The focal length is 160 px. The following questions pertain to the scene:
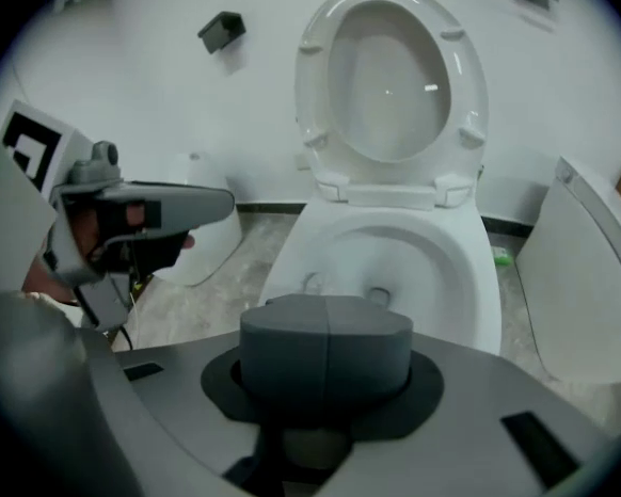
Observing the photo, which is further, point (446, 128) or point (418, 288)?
point (418, 288)

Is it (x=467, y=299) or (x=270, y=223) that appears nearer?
(x=467, y=299)

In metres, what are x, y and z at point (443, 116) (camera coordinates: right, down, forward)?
(0.222, -0.221, 0.170)

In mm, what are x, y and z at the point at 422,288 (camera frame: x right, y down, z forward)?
(247, 93, 311)

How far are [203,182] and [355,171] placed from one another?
691 millimetres

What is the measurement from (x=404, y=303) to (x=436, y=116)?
409 mm

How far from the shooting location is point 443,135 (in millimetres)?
172

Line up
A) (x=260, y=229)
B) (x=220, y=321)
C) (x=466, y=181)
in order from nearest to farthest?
(x=466, y=181), (x=220, y=321), (x=260, y=229)

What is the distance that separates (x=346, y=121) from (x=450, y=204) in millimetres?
254

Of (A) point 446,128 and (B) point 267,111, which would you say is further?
(B) point 267,111

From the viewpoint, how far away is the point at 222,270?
86.1 centimetres

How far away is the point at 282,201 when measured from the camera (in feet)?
3.13

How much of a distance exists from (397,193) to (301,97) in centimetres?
25.9

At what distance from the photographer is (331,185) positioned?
0.31 meters

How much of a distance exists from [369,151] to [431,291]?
31.9cm

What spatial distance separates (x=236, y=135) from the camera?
70.7 cm

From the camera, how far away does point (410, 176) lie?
242 millimetres

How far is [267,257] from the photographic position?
2.755 ft

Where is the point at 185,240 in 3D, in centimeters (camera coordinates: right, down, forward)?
(-11.5, -0.6, 13.0)

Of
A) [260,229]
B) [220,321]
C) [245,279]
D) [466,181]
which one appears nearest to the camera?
[466,181]

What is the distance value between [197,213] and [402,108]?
14.31 inches

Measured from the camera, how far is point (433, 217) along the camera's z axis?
241 millimetres

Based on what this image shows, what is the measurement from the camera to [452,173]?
0.689 ft
